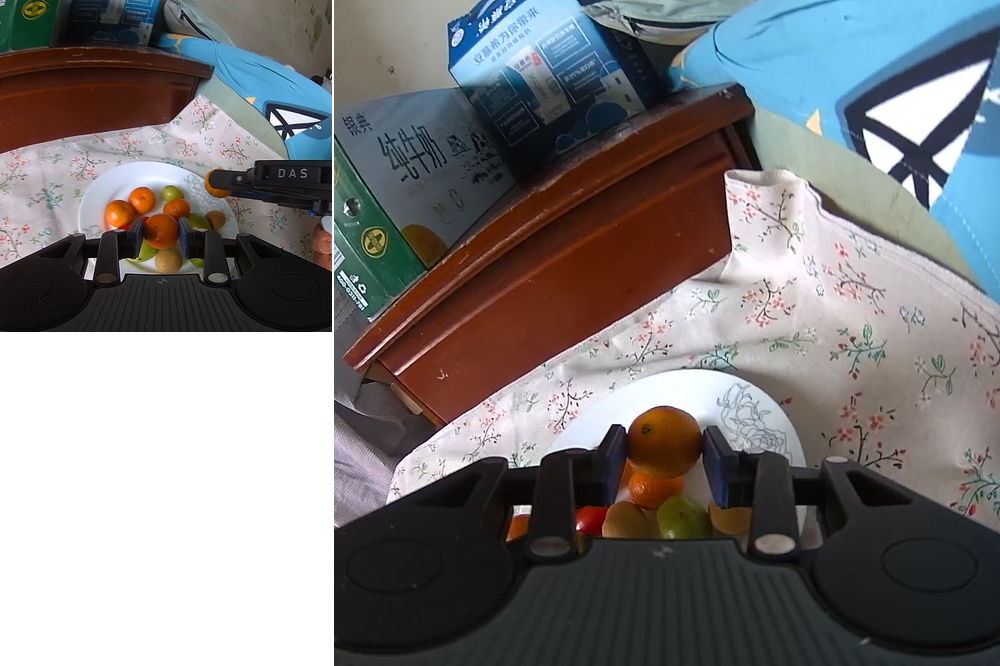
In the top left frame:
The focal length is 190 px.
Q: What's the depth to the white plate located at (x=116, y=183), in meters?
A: 0.252
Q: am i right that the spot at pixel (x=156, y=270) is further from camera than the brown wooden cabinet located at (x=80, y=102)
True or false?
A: false
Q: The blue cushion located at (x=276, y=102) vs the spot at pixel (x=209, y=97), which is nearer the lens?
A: blue cushion located at (x=276, y=102)
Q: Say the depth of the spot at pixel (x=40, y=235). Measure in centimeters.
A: 17.0
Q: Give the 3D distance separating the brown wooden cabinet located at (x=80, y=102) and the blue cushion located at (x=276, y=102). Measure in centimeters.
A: 32.0
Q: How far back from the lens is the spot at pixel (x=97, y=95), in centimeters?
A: 27.8
